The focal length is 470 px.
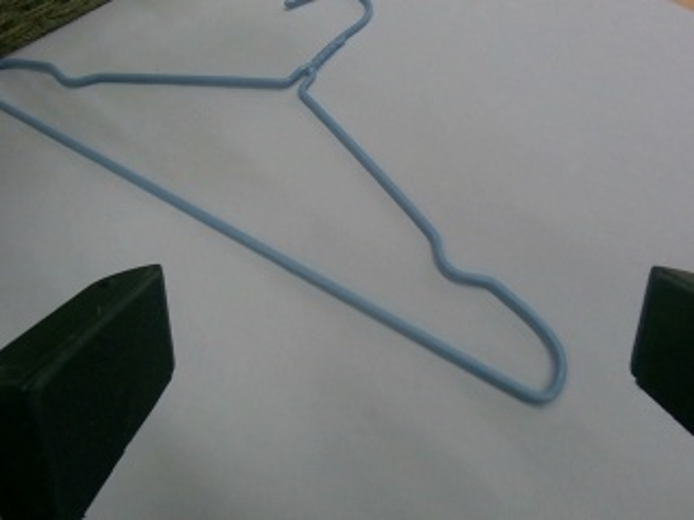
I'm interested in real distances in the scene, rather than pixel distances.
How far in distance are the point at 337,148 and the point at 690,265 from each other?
0.186 m

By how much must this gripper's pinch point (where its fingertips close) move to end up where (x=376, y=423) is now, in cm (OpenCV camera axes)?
(0.2, 6.2, 8.5)

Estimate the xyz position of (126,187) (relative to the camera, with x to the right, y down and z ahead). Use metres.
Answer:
(-0.123, -0.041, 0.265)

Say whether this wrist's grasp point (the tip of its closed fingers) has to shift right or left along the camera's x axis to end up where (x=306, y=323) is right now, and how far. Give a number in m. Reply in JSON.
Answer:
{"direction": "left", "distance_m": 0.029}

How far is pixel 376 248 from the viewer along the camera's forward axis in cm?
23.5

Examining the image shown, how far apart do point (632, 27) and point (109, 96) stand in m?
0.335

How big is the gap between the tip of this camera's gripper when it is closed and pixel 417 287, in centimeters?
11.4

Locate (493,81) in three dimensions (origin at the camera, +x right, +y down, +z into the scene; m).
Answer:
(0.088, -0.108, 0.281)

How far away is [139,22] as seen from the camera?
0.330 metres

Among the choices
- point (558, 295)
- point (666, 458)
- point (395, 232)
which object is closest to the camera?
point (666, 458)

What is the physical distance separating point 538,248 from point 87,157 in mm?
255

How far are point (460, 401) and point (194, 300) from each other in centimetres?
13.3

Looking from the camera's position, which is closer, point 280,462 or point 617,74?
point 280,462

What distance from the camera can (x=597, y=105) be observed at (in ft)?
0.875

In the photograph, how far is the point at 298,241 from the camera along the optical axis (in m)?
0.241

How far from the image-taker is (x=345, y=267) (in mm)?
232

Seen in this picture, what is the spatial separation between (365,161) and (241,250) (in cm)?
8.2

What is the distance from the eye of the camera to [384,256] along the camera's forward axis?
23.3 centimetres

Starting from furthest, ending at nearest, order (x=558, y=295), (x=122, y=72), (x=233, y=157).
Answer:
(x=122, y=72), (x=233, y=157), (x=558, y=295)

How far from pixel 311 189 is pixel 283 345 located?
87mm

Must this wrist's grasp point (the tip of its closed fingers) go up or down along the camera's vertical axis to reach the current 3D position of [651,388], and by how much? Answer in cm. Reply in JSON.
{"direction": "down", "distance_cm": 1.8}

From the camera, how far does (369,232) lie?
0.240m

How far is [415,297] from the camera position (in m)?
0.222

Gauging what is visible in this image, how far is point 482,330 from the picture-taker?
0.694ft

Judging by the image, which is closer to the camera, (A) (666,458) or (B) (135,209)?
(A) (666,458)

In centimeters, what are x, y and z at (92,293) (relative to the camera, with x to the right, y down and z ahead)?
(-4.3, 0.6, 7.9)

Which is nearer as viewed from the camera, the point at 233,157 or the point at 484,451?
the point at 484,451
